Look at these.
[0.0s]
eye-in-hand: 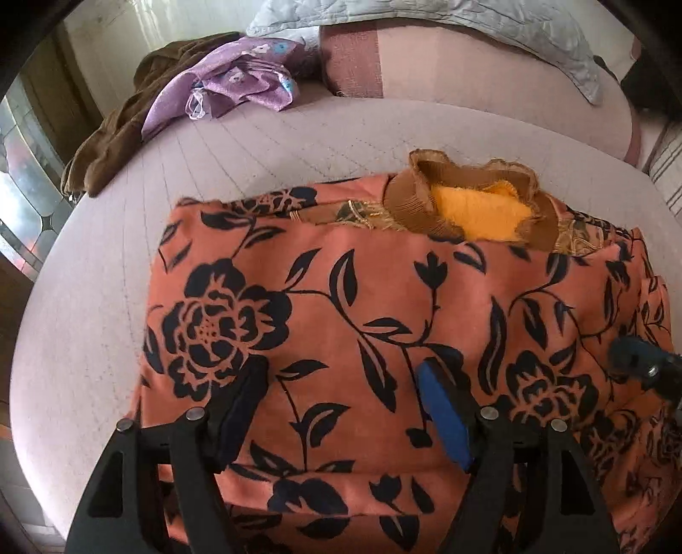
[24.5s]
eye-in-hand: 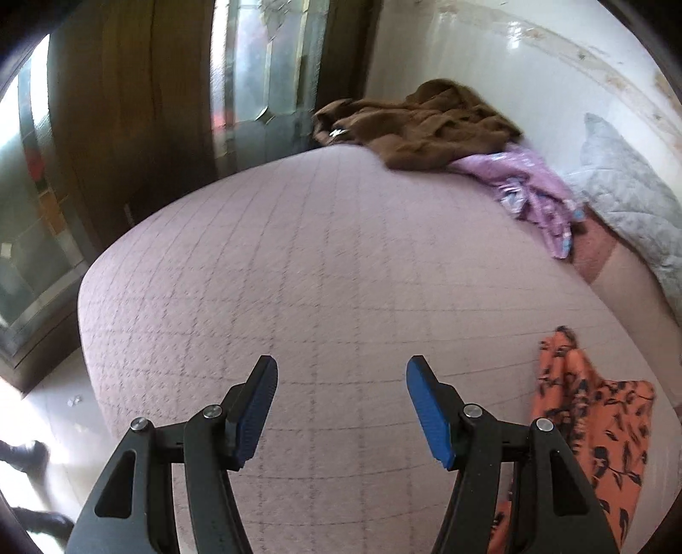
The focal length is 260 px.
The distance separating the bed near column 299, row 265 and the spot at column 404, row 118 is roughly 419 mm.
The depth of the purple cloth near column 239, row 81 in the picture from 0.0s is 258 mm.
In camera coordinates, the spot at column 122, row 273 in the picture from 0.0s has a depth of 185 mm.
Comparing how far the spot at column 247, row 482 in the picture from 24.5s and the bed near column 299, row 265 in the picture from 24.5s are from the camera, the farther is the bed near column 299, row 265 in the picture from 24.5s.
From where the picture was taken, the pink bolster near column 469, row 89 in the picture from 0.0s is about 298 mm away.
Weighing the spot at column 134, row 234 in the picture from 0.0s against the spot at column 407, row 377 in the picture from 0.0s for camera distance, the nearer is the spot at column 407, row 377 in the picture from 0.0s.
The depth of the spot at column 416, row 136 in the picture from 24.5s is 426 mm.
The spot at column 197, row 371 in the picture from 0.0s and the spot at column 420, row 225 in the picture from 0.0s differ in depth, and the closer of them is the spot at column 197, row 371 in the picture from 0.0s.
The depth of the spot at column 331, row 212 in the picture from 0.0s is 175 mm.
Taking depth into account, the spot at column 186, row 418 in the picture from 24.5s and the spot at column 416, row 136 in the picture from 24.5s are 545 mm apart.
